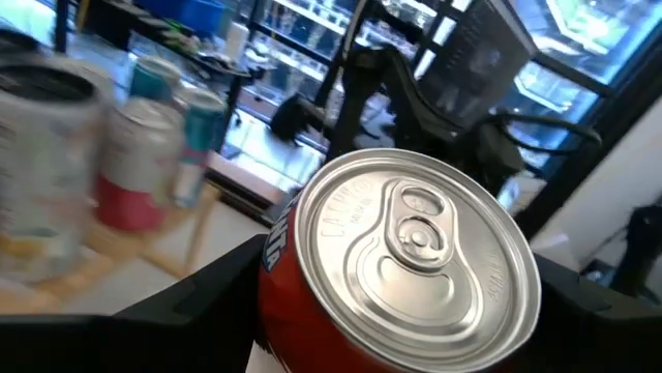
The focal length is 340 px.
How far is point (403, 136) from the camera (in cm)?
46.9
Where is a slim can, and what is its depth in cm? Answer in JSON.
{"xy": [143, 146], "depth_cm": 28.6}
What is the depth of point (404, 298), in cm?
6.7
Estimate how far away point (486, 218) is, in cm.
8.4
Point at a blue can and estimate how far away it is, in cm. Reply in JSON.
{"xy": [157, 74], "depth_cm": 35.9}
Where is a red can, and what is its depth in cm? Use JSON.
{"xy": [400, 281], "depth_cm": 6.9}
